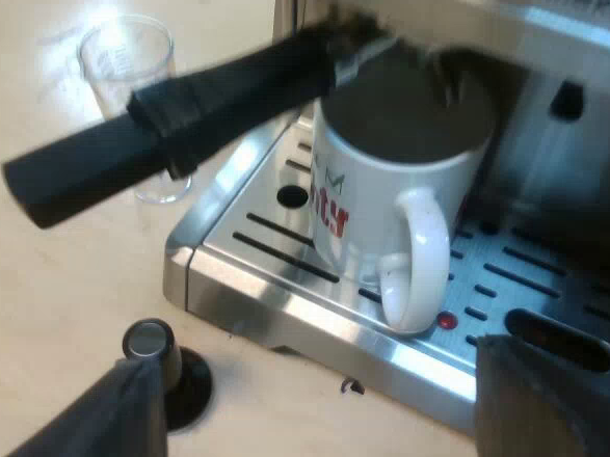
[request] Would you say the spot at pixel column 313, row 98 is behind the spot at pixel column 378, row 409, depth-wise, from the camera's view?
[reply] No.
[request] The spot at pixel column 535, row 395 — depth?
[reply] About 0.09 meters.
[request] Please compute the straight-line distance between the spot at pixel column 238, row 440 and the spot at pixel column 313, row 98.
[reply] About 0.20 meters.
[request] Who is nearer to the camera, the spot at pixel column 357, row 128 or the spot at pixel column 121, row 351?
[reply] The spot at pixel column 357, row 128.
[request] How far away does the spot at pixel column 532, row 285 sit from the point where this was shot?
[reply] About 0.35 meters.
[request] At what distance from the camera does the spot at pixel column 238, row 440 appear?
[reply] About 0.35 meters.
